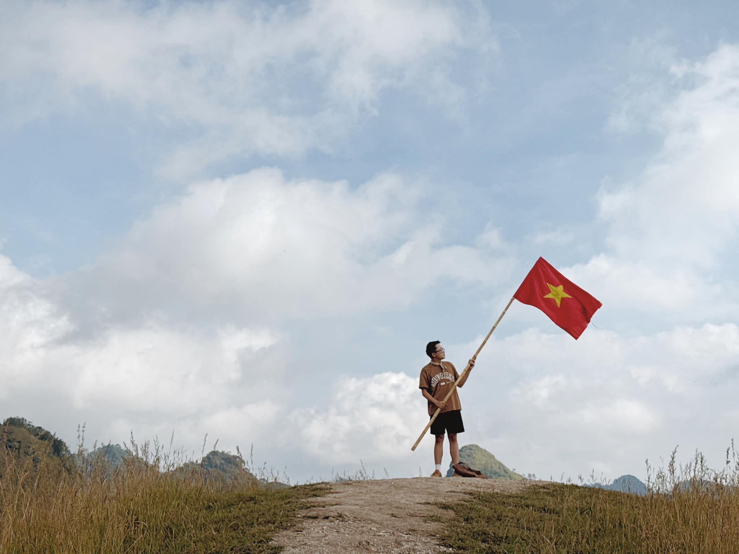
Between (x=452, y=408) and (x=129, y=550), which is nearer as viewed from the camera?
(x=129, y=550)

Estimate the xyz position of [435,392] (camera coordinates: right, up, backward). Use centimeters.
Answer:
(117, -206, -1144)

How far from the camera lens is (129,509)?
26.8 ft

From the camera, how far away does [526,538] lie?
745 centimetres

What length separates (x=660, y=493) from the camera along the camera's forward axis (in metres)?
9.36

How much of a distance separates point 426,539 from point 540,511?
221 cm

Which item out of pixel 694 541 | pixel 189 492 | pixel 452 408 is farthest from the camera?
pixel 452 408

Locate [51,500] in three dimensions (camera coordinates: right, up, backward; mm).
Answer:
(-3971, -2791, -8047)

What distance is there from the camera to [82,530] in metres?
7.28

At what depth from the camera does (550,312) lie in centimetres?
1222

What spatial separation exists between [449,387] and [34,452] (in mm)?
6497

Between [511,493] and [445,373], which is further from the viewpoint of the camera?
[445,373]

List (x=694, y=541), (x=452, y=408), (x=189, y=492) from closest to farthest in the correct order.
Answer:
(x=694, y=541), (x=189, y=492), (x=452, y=408)

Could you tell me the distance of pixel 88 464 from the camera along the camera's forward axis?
909 cm

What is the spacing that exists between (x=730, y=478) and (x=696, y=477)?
0.53 metres

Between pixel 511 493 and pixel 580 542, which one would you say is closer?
pixel 580 542

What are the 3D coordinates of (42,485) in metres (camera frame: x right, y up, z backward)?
(-4.17, -2.66, -8.21)

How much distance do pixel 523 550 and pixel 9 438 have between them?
2812 cm

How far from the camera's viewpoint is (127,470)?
29.6ft

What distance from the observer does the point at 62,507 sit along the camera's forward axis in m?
7.82

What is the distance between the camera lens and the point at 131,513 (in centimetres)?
805

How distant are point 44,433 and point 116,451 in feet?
80.7

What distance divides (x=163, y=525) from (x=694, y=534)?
20.6 ft
